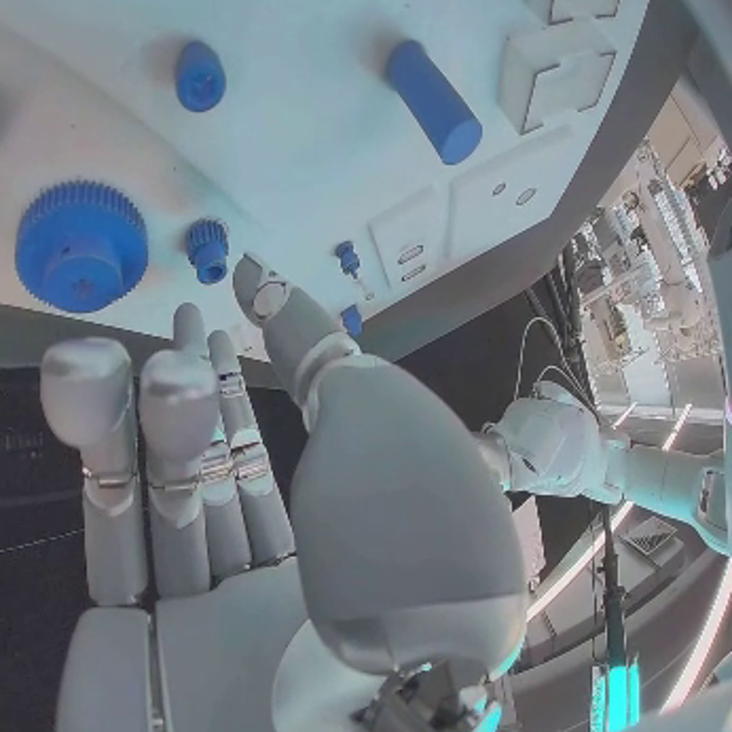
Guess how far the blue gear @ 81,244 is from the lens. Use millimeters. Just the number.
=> 68
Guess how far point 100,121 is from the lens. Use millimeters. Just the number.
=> 55
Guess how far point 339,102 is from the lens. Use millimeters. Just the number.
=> 100
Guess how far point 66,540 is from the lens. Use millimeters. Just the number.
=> 320
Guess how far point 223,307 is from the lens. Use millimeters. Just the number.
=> 192
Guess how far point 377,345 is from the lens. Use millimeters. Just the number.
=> 516
